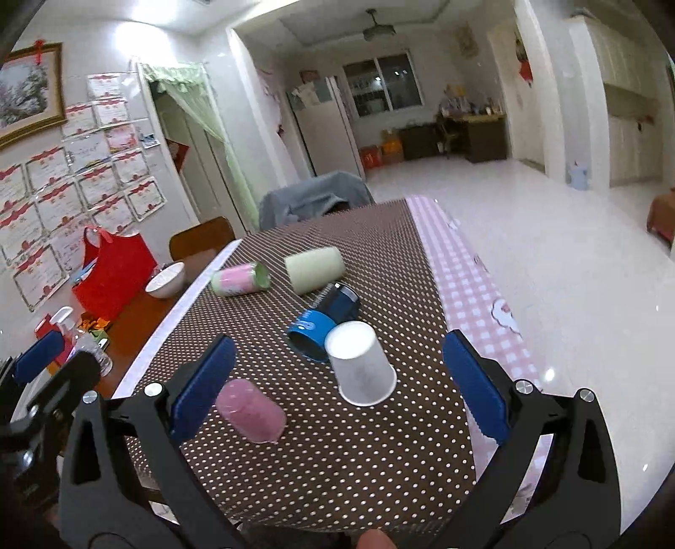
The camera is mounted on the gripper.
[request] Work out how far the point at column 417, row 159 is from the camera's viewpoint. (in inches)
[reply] Roughly 169.6in.
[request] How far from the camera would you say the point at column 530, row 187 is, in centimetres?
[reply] Its depth is about 218.4cm.
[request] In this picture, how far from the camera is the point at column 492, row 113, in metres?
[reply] Estimated at 2.946m.
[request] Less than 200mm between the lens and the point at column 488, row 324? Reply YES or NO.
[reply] NO
